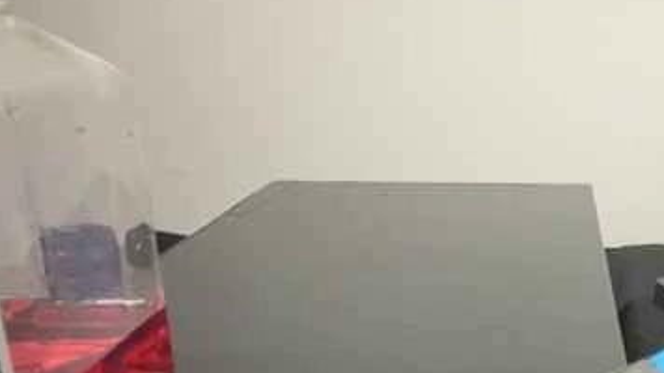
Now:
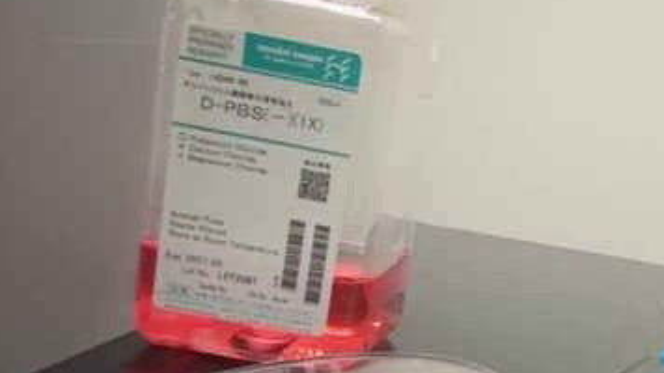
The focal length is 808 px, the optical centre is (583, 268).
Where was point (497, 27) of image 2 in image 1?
[367, 109]
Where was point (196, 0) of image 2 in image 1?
out of view
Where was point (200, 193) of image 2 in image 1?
out of view
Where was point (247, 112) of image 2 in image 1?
out of view
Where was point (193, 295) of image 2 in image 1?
out of view
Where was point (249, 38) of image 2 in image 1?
out of view
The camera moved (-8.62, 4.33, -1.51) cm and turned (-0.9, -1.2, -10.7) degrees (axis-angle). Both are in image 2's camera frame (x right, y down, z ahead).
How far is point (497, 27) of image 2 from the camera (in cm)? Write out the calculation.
Same point in image 1: (367, 109)
Lens distortion: small
Without the rotation = (367, 109) rotated by (0.9, 1.2, 10.7) degrees = (419, 61)
Disparity in x = 419 - 497 = -78 px
Pixels from centre = 419 - 583 = -164 px
Depth = (focal length * move right - pixels from centre * move ahead) / disparity = (808 * (-8.62) - (-164) * (-1.51)) / (-78) = (-6964.96 - 247.64) / (-78) = -7212.6 / (-78) = 92.5 cm
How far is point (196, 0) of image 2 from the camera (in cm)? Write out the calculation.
Same point in image 1: out of view, so can't triangulate
Depth by eye ~ 25.2 cm
